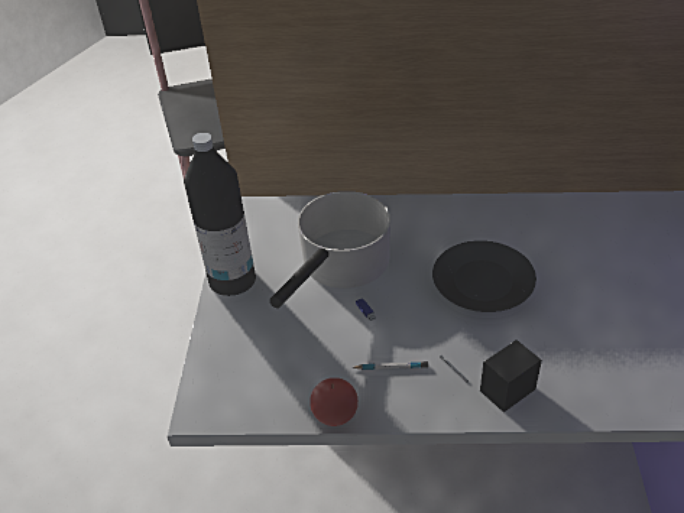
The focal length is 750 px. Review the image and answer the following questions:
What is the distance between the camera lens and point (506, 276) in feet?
4.53

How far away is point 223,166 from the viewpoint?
4.056ft

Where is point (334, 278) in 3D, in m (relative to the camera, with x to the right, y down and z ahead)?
(-0.013, 0.040, 1.372)

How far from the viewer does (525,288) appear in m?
1.34

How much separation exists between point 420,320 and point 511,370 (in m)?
0.23

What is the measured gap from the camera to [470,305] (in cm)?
131.9

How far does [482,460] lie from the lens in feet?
6.75

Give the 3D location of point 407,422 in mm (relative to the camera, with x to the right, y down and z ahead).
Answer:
(101, 259, 1161)

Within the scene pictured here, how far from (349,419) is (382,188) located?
0.73 meters

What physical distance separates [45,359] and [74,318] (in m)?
0.18

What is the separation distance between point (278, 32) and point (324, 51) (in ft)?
0.32

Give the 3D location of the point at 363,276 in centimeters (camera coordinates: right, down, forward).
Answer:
(4.0, 3.7, 137.5)

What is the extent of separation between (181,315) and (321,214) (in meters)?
1.21

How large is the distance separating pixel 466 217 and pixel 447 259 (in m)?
0.15

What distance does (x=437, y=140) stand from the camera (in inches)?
65.02

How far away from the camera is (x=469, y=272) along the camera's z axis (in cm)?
139.6

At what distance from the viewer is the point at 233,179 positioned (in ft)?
4.10

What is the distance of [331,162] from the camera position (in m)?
1.70
